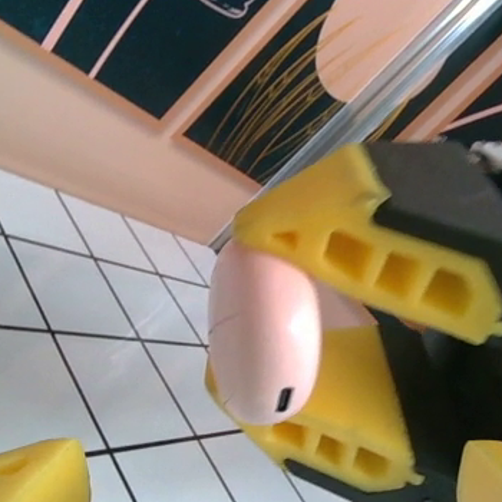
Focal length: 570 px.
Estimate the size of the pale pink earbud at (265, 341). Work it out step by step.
Actual span ≈ 4.2 cm
Opposite edges: (265, 253), (265, 423)
Span in the image = 423 − 253 = 170 px
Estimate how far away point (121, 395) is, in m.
0.418
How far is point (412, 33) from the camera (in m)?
0.789
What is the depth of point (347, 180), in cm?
13.0
